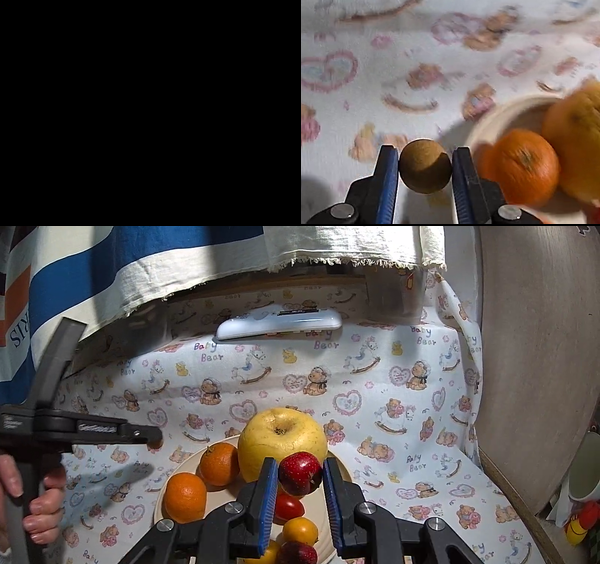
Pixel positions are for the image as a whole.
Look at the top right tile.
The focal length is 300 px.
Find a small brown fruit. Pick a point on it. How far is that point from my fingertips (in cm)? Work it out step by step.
Where the fingertips would meet: pixel (421, 156), depth ~ 13.1 cm
Small brown fruit: pixel (424, 165), depth ~ 11.9 cm
Ahead = object depth - fingertip depth = 11.9 - 13.1 = -1.2 cm
Right of the fingertips ~ 0.1 cm
Down from the fingertips ~ 0.1 cm
Distance = sqrt(ahead**2 + right**2 + down**2) = sqrt((-1.2)**2 + 0.1**2 + 0.1**2) = 1.2 cm
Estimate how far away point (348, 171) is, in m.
0.18
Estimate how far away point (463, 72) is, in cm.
19.4
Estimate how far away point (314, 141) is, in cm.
17.9
